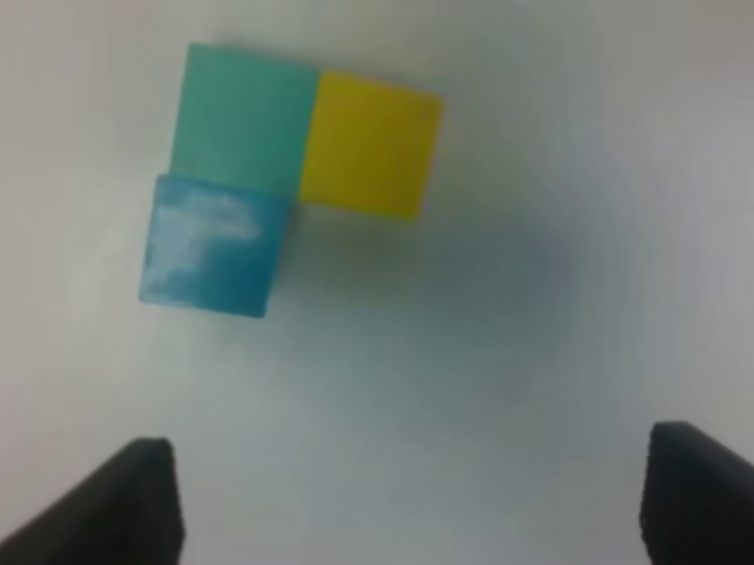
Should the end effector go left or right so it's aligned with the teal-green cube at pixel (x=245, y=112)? Left
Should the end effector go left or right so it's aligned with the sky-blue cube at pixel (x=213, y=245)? Left
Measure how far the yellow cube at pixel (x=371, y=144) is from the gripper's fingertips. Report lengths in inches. Approx. 6 inches
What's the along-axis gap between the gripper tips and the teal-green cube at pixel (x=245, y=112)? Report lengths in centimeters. Approx. 14 centimeters
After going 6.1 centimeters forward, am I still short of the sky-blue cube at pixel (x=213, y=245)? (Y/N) Y
